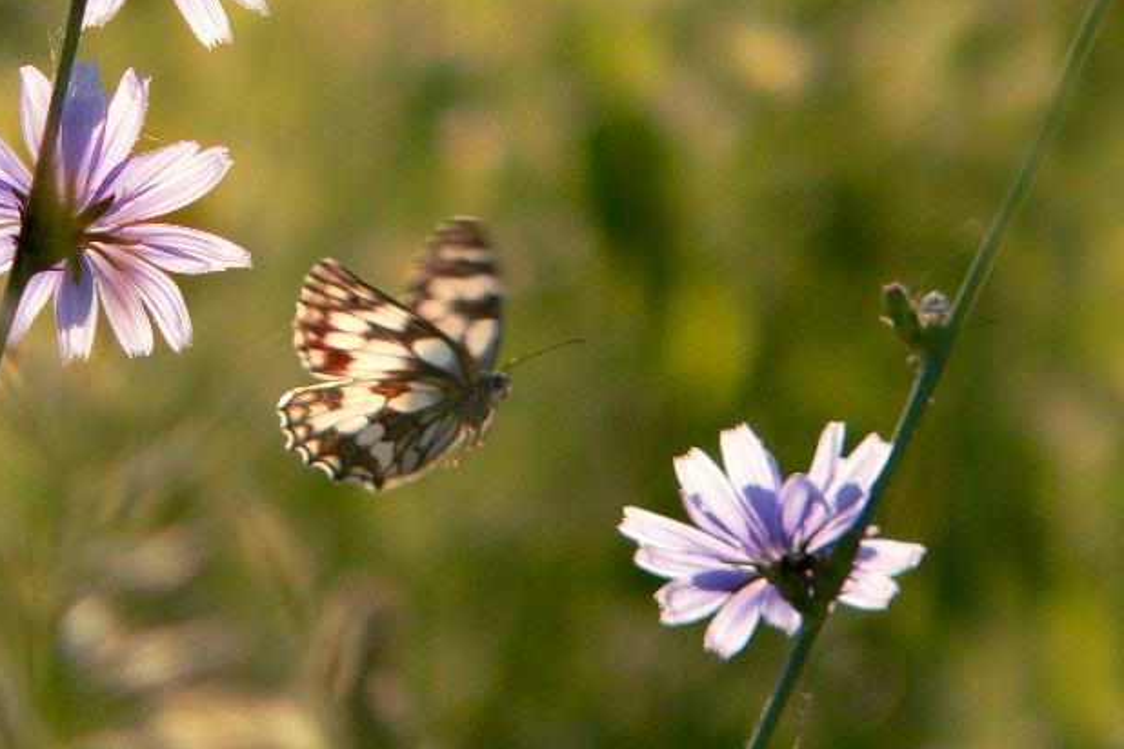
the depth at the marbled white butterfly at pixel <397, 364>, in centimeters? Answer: Close to 28 cm.
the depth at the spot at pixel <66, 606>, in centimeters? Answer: Close to 27 cm.
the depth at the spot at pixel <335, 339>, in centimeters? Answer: Close to 29 cm.
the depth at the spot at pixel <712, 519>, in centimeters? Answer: Close to 22 cm.
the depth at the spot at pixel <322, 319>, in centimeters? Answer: Close to 29 cm.
